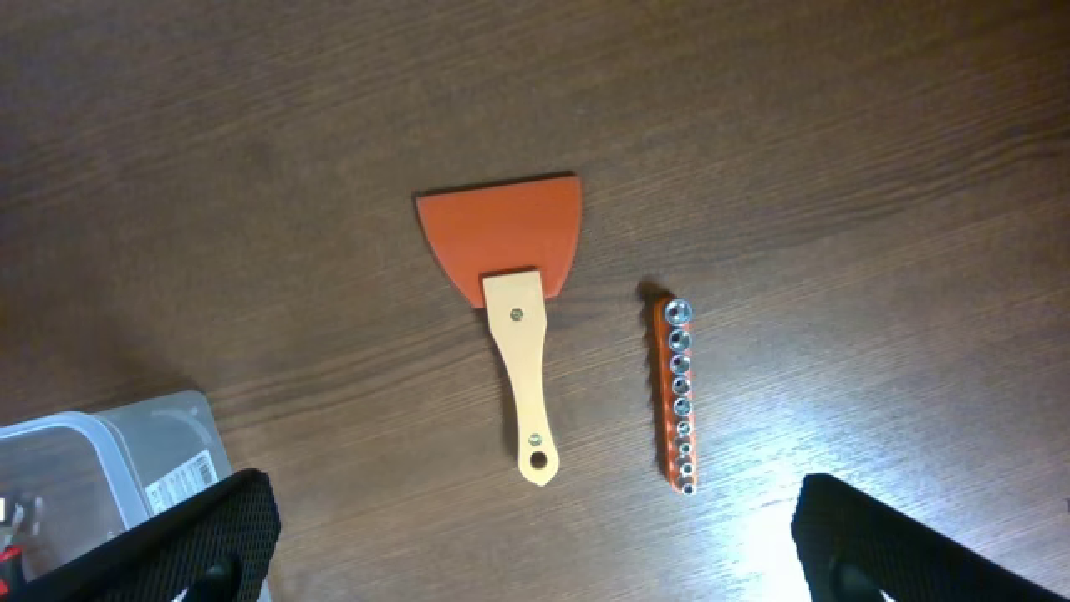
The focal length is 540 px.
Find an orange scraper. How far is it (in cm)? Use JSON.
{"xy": [499, 228], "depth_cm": 32.4}
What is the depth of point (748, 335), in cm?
34.0
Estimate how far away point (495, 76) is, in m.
0.327
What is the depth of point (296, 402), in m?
0.336
